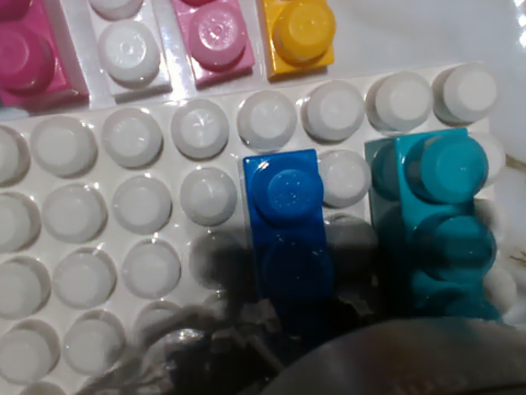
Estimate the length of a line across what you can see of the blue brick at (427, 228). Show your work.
Real size: about 4.7 cm
Opposite edges: (378, 234), (480, 223)
Apparent size = sqrt((480 - 378)^2 + (234 - 223)^2) = 103 px
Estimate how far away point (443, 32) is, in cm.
26.3
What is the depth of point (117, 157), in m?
0.224
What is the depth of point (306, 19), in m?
0.226
